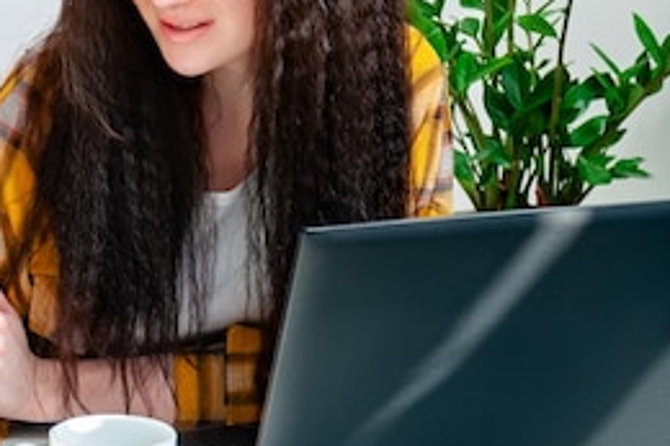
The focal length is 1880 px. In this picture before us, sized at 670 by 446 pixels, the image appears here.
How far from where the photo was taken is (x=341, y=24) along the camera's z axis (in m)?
1.69

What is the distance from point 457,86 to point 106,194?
97 cm

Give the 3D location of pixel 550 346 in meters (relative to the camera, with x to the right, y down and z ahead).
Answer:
(0.14, 0.08, 1.25)

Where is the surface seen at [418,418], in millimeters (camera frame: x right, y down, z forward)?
(53, 125, 1220)

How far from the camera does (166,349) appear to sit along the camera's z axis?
1636 mm

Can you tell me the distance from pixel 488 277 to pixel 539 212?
5cm

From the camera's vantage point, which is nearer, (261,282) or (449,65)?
(261,282)

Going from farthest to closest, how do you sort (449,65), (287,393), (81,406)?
(449,65)
(81,406)
(287,393)

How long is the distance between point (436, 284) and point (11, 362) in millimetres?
460

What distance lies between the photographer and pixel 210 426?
60.0 inches

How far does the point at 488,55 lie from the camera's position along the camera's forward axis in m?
2.65

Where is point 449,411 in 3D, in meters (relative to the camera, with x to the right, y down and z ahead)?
(0.07, 0.12, 1.23)

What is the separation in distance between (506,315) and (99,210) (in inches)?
20.6

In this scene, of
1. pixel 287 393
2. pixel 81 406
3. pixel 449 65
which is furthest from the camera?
pixel 449 65

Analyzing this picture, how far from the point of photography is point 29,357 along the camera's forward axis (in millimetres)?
1539

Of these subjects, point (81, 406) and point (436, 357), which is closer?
point (436, 357)

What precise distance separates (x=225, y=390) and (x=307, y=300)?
481 mm

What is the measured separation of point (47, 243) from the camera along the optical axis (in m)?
1.63

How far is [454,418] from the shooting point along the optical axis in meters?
1.24

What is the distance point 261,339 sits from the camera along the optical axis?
162cm

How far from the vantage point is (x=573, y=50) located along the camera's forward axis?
2.97m

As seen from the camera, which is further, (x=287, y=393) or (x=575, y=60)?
(x=575, y=60)

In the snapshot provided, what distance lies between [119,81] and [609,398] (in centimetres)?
60
